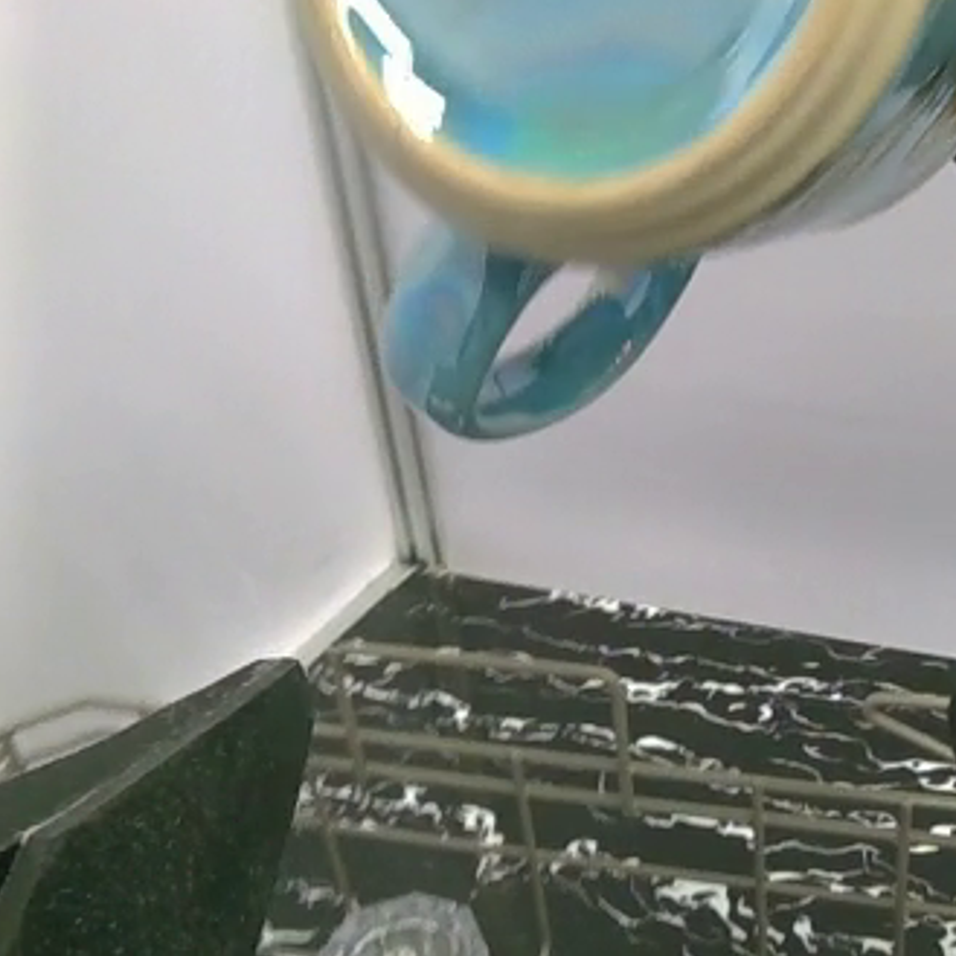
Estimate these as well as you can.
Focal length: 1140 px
Which side, left or right, should the arm veer to avoid clipping the teal mug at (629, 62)? Left.
After rotating the picture half a turn, is the handle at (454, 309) on the left or right of the teal mug? Right.
In standard image coordinates, where y grows downward, which of the handle or the teal mug has the smaller y value? The teal mug.
